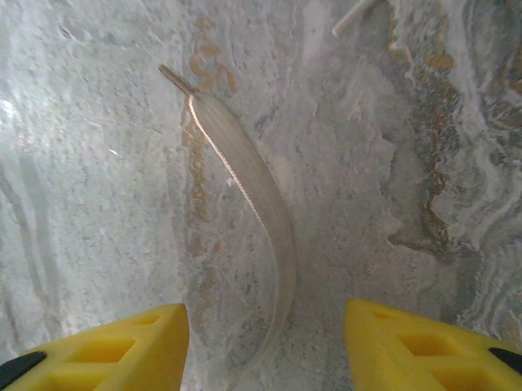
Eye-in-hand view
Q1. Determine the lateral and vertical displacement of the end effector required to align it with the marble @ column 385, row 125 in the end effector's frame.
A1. The gripper should go 1.4 in right and 2.0 in up.

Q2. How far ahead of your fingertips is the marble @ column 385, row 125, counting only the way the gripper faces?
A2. 0.9 in more.

